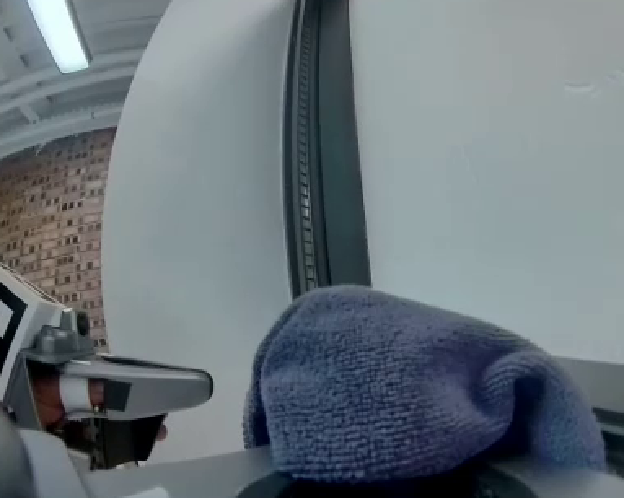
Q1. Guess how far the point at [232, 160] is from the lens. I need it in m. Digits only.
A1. 0.418

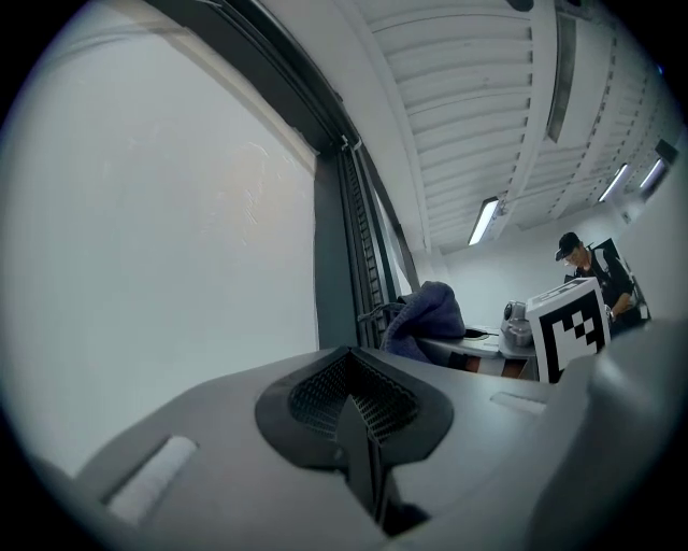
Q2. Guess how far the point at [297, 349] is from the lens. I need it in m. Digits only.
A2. 0.158

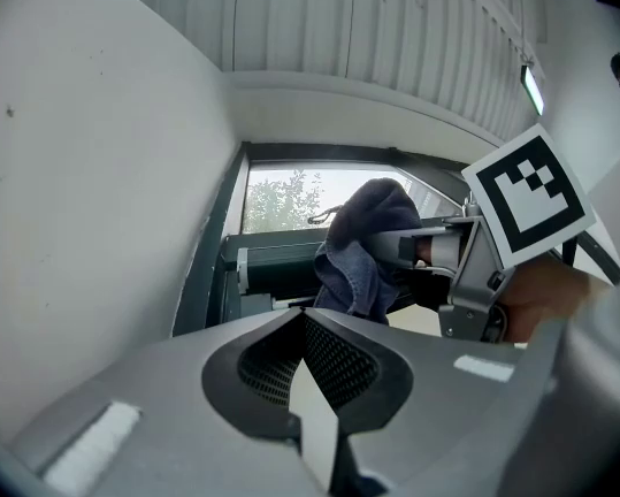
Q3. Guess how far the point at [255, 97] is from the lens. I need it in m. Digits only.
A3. 0.642

